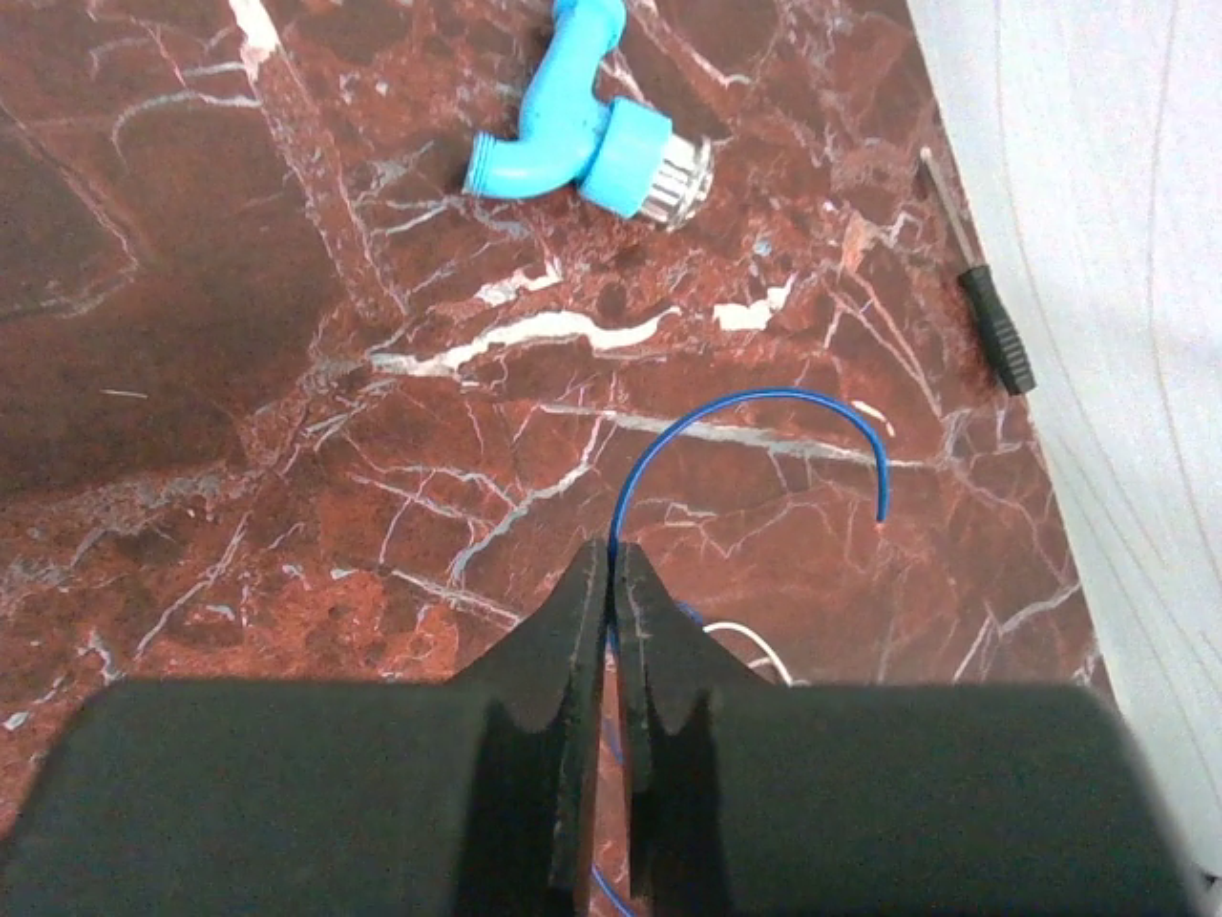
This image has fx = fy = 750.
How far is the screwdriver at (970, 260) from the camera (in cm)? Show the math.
Actual size ~ 14.5 cm
Opposite edges: (928, 148), (1020, 394)
Size in the image = sqrt((1020 - 928)**2 + (394 - 148)**2) = 263 px
Depth = focal length * actual size / size in the image = 750 * 14.5 / 263 = 41.3 cm
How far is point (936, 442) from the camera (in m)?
0.377
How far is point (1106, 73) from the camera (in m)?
0.418
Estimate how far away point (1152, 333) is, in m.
0.431
